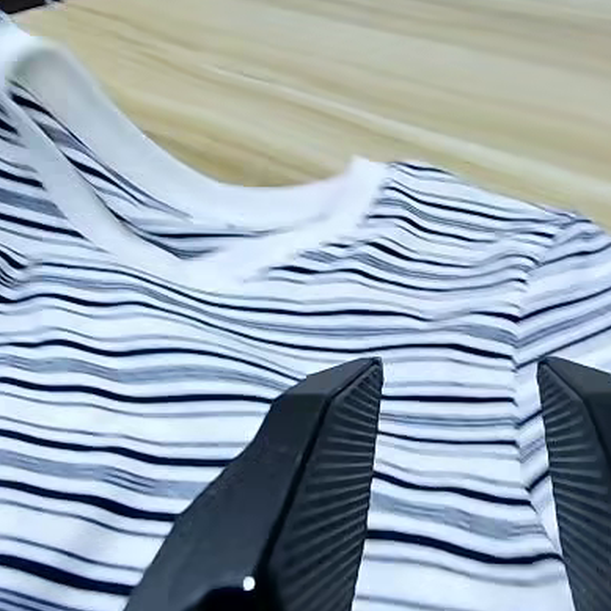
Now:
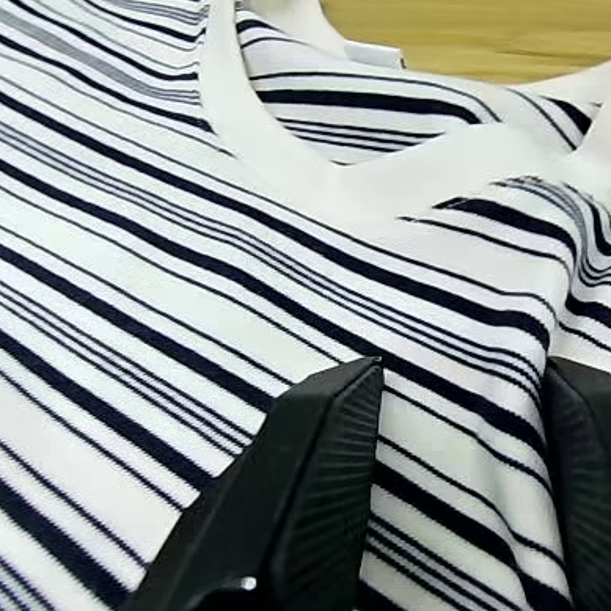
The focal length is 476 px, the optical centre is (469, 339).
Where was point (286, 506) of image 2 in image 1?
on the gripper
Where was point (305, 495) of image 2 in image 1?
on the gripper
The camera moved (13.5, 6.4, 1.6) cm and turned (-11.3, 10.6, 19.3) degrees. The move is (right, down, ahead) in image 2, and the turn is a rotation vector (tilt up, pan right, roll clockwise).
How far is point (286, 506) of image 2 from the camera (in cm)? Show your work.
Same point in image 1: it moves with the camera, so can't triangulate
Depth ~ 5.8 cm
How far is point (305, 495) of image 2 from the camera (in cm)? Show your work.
Same point in image 1: it moves with the camera, so can't triangulate
Depth ~ 6.1 cm
